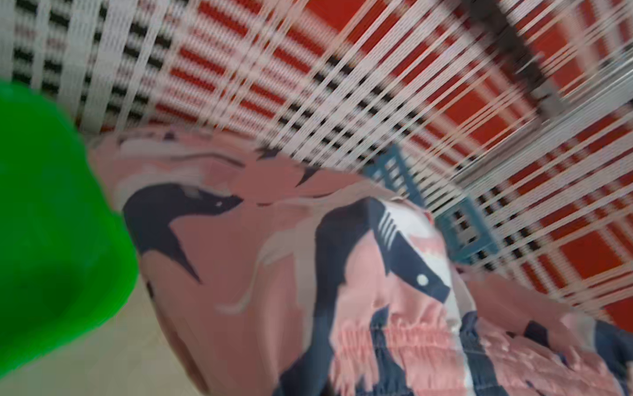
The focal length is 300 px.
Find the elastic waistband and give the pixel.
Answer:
(481,363)

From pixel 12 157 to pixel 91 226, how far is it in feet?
0.455

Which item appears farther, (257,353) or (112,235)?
(112,235)

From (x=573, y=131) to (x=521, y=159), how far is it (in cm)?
10.0

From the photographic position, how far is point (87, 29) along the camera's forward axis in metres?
0.336

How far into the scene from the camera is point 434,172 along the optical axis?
787 mm

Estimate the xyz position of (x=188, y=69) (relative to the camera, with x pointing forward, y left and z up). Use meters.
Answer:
(0.412, 0.185, 0.173)

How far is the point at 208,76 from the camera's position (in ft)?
1.408

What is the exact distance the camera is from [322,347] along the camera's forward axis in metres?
0.075

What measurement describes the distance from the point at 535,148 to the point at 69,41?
875mm

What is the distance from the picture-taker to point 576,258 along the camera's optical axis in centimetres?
67.2

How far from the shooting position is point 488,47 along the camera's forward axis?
53.3 centimetres

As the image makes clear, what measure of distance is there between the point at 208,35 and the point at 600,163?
2.493ft

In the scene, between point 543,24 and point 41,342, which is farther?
point 543,24

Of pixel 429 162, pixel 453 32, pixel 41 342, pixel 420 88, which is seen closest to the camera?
pixel 41 342

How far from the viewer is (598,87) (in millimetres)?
645

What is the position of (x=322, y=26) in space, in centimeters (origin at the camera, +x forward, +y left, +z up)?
(42.2, -0.6, 22.6)

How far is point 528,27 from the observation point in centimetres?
50.9
